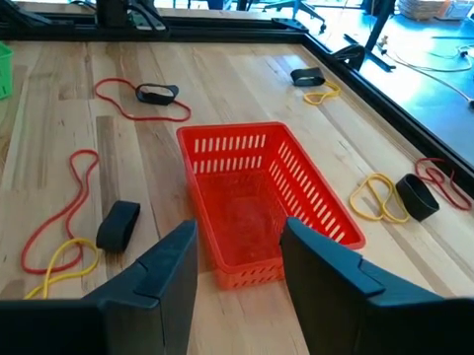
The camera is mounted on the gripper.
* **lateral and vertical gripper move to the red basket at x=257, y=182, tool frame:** Right 1.3 inches; down 2.6 inches
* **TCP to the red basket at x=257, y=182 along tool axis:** 8.6 inches
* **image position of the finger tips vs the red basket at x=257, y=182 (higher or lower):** Lower
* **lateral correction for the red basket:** Right 1.3 inches
